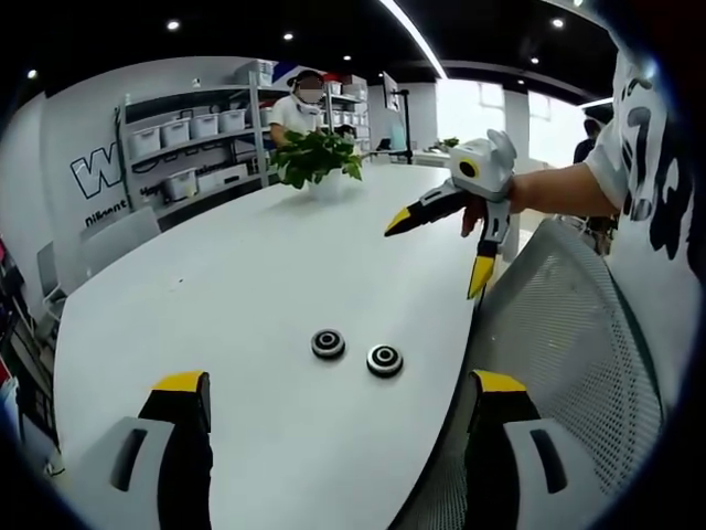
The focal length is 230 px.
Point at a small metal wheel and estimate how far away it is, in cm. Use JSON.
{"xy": [383, 358], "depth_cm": 26.0}
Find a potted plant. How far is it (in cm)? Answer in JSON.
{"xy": [317, 159], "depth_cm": 80.0}
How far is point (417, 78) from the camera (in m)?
4.030
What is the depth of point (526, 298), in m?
0.244
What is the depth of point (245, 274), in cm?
47.2
